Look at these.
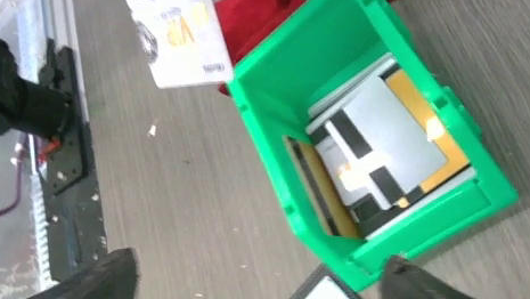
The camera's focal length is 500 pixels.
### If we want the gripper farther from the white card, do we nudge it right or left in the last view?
right

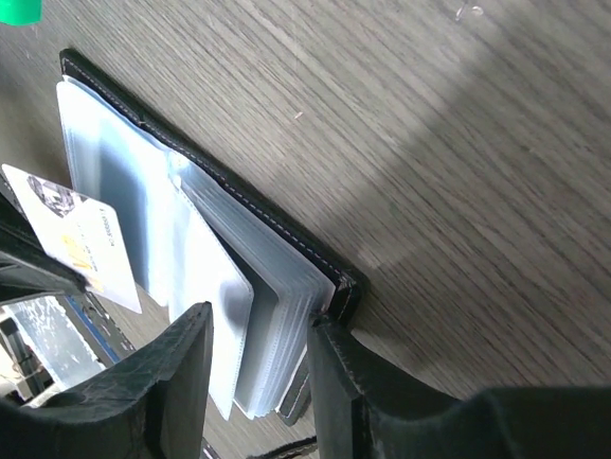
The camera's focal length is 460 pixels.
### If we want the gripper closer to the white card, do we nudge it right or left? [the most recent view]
left

